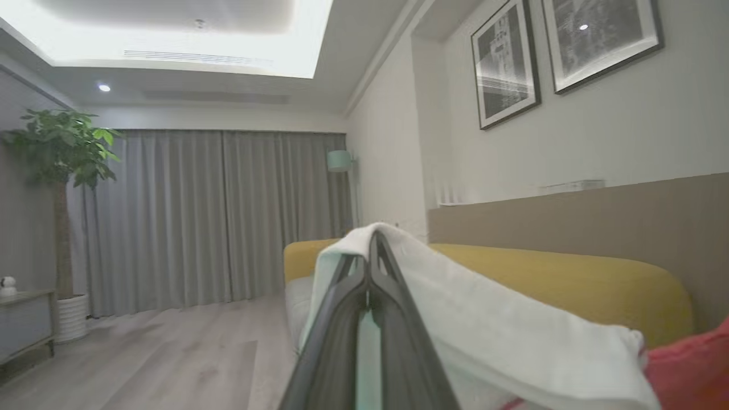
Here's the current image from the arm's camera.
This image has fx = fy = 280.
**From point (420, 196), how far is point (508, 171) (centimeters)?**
61.1 cm

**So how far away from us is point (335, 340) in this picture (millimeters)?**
63 mm

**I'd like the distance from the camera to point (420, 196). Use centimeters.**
199.4 cm

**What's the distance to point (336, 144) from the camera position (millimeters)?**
3769 mm

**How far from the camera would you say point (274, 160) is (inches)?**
138.7 in

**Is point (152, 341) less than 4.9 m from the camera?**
Yep

